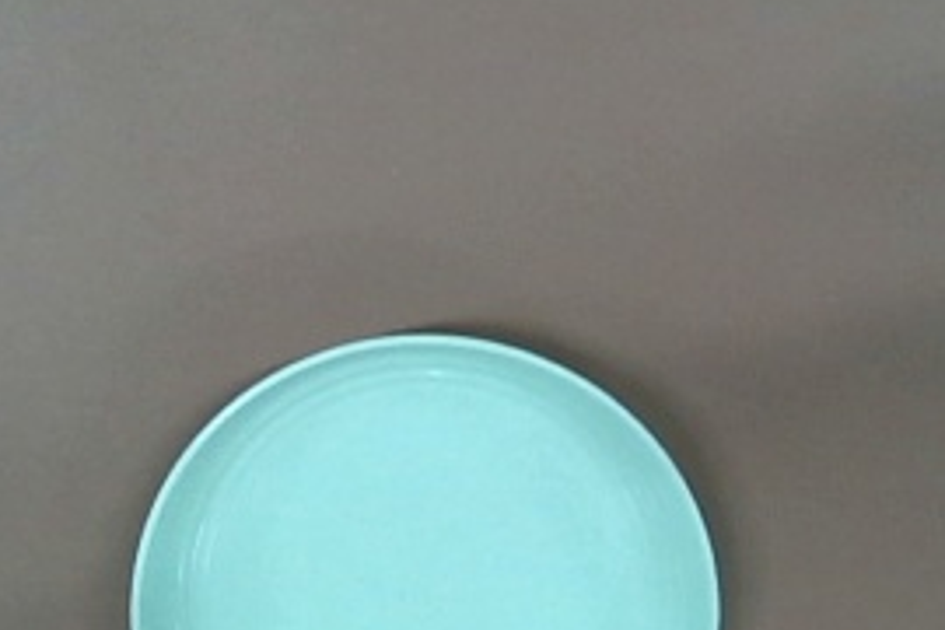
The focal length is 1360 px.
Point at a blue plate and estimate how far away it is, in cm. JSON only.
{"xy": [425, 572], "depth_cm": 47.4}
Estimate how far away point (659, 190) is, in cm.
45.7
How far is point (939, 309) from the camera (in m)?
0.463
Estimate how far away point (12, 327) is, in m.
0.464
